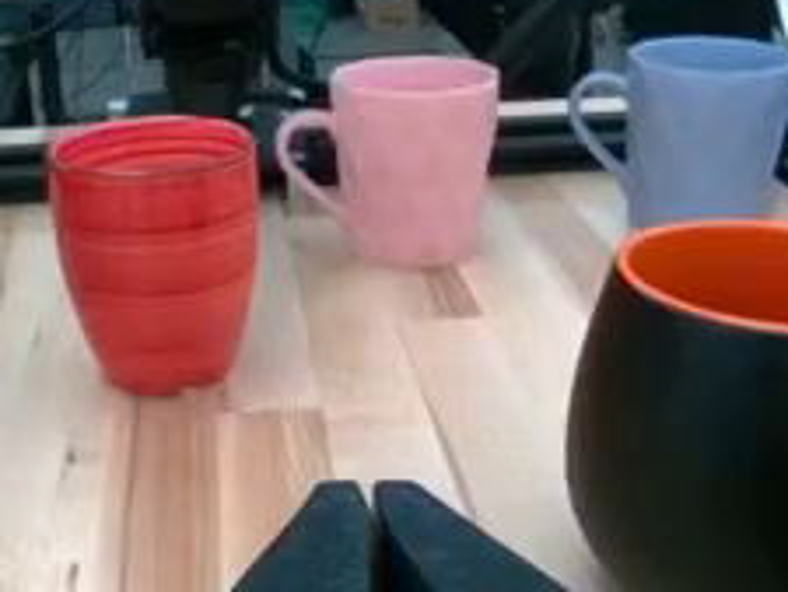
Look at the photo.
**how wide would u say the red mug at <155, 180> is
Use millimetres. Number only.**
80

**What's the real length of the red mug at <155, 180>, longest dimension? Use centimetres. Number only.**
11.9

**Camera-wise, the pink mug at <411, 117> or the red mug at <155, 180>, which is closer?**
red mug

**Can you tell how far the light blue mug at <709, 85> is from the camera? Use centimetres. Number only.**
58.0

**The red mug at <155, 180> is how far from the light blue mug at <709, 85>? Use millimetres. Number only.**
316

